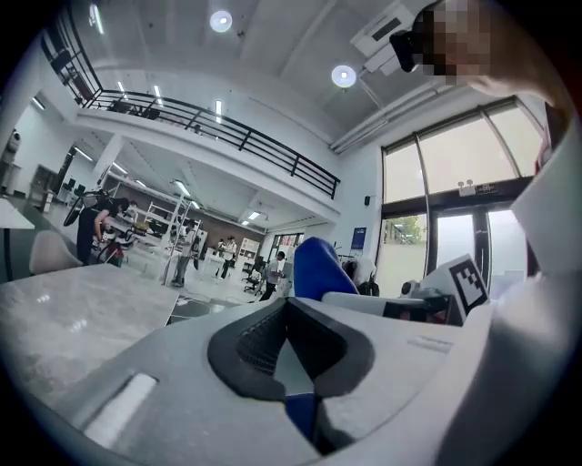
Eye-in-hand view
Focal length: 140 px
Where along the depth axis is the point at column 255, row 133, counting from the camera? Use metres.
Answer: 2.72 m or so.
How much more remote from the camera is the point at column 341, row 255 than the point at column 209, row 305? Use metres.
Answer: 0.58 m, approximately.
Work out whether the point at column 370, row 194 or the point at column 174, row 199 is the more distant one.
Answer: The point at column 370, row 194 is more distant.
